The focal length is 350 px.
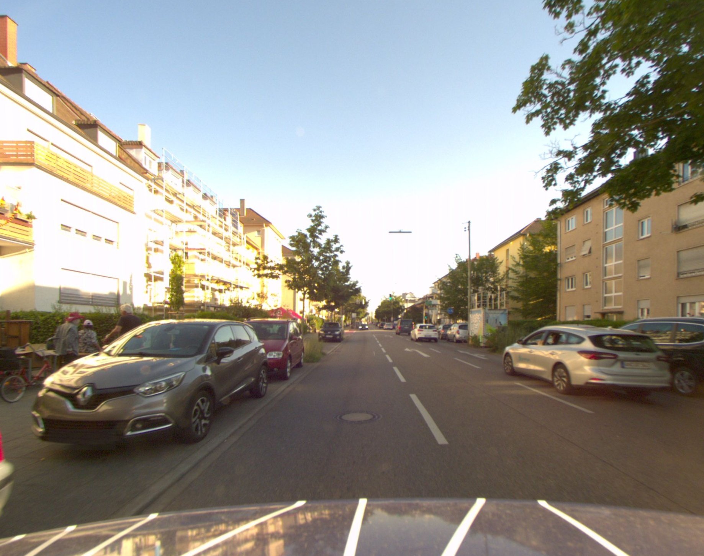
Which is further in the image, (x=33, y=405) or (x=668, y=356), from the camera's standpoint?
(x=668, y=356)

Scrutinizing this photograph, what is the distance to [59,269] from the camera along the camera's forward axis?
15258 mm

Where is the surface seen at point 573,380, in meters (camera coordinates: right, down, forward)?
(4.43, 2.06, 6.62)

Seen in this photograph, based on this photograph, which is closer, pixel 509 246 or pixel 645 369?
pixel 645 369

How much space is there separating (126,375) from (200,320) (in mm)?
19641

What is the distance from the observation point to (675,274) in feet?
67.8

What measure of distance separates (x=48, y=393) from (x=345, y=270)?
28729 mm

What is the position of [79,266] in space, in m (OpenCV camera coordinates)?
(-12.26, -0.40, 16.31)

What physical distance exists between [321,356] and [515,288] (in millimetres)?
34774

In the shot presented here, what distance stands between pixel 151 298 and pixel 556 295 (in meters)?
35.5

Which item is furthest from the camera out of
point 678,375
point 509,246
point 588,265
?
point 509,246

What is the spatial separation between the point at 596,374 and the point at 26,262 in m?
19.0

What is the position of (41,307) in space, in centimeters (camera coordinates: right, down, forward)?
(-1236, 123, 1425)

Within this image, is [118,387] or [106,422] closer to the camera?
[106,422]

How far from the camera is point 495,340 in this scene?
59.0 feet

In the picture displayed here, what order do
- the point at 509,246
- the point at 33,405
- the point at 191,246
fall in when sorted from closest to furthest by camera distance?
the point at 33,405, the point at 191,246, the point at 509,246

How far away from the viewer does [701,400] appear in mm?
5337

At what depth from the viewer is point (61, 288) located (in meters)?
15.4

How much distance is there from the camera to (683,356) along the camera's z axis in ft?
18.8

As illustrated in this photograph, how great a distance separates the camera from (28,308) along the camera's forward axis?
1394cm

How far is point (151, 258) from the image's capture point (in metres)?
23.2

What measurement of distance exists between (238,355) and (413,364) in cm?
942

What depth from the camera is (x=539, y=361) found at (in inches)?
315
